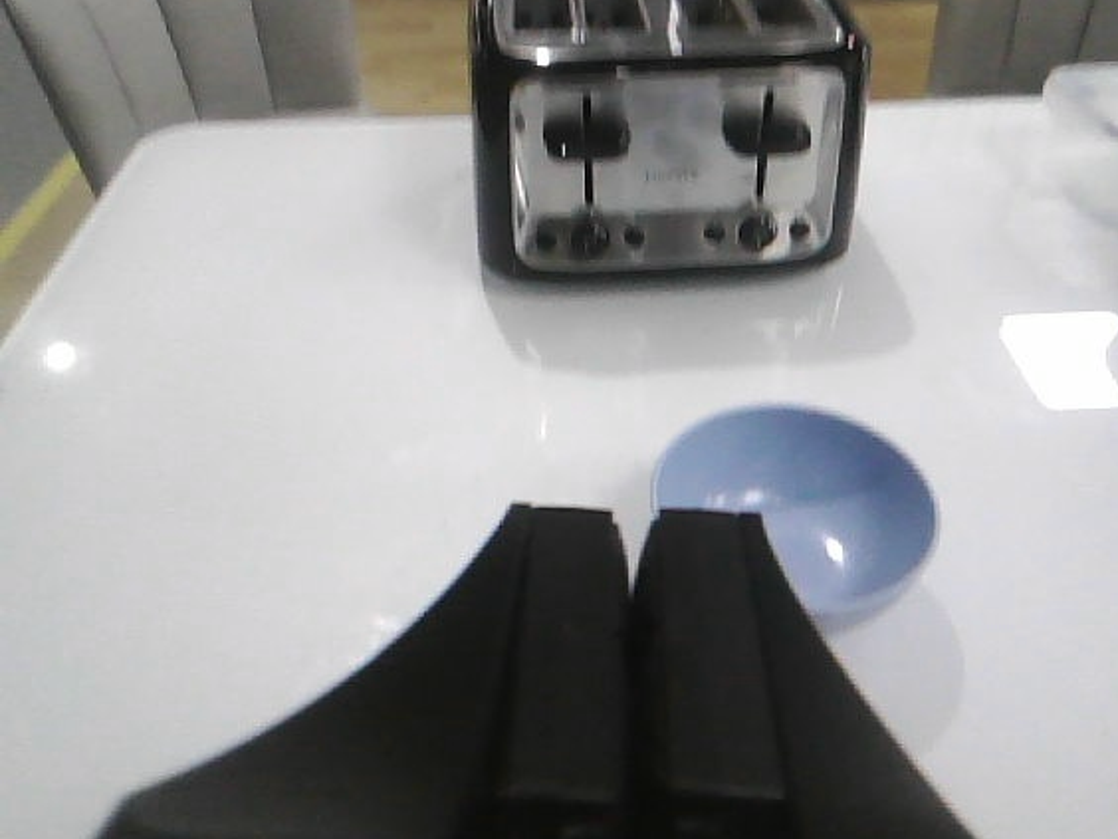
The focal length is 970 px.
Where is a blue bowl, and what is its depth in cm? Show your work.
Position in the image: (797, 510)
Edge pixels: (696, 422), (915, 572)
Size in pixels = √((915 − 696)² + (572 − 422)²) = 265 px
Real size ≈ 12.9 cm
Depth = focal length × real size ÷ size in pixels = 970 × 12.9 ÷ 265 = 47.2 cm
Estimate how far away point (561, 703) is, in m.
0.081
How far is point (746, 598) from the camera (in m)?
0.096
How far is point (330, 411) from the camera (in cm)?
58.3
